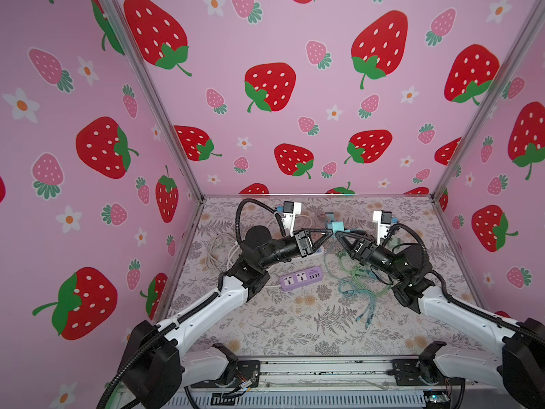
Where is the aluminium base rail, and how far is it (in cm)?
(282, 383), 74.1 cm
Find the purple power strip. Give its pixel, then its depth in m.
(297, 280), 0.926 m
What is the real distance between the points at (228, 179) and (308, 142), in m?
0.430
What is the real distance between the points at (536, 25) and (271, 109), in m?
0.841
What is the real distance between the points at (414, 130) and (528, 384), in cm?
88.4
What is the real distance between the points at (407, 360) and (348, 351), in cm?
18.4
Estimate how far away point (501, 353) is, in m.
0.427
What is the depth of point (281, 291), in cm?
92.9
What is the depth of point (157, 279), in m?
0.932
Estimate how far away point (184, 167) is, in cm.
110.3
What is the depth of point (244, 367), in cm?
76.1
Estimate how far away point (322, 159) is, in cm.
112.5
